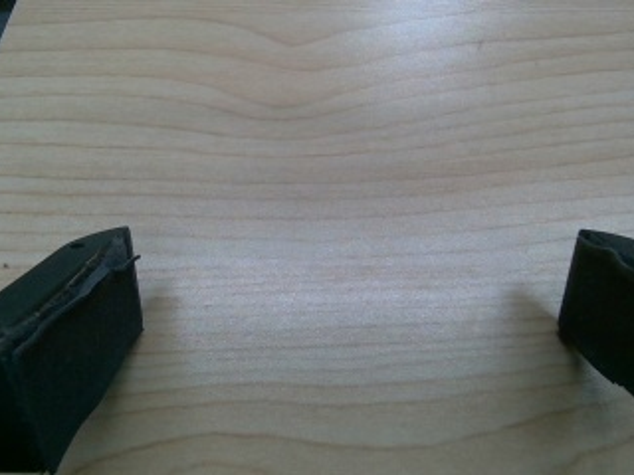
Q1. How far does the camera sit from the spot at pixel (48, 311)? No need to be exact.
A1. The camera is 0.07 meters from the spot at pixel (48, 311).

Q2. the depth at the spot at pixel (62, 440)? No need to be exact.
A2. Roughly 0.07 meters.

Q3. How far is the spot at pixel (127, 285) from me, looking through this camera? No need to be exact.
A3. It's 0.09 meters away.

Q4. Please verify whether the lens is less than 0.1 meters from the spot at pixel (143, 183).
A4. no

Q5. Depth-wise, the spot at pixel (458, 402) or the spot at pixel (6, 331): which comes first?
A5. That's the spot at pixel (6, 331).

Q6. The spot at pixel (526, 36) is how far from the camera? No need to be exact.
A6. The spot at pixel (526, 36) sits about 0.19 meters away.

